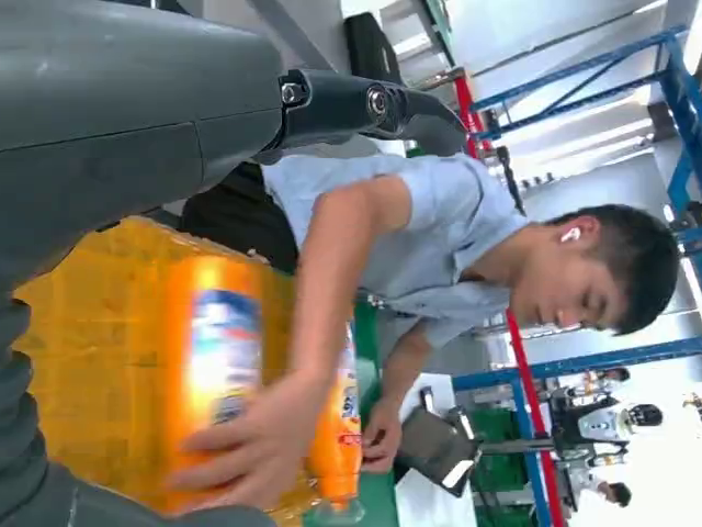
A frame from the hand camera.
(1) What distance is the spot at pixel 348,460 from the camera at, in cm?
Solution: Approximately 52.3 centimeters
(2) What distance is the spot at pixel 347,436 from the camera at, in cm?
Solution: Approximately 52.8 centimeters
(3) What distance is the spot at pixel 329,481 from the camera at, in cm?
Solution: Approximately 51.0 centimeters
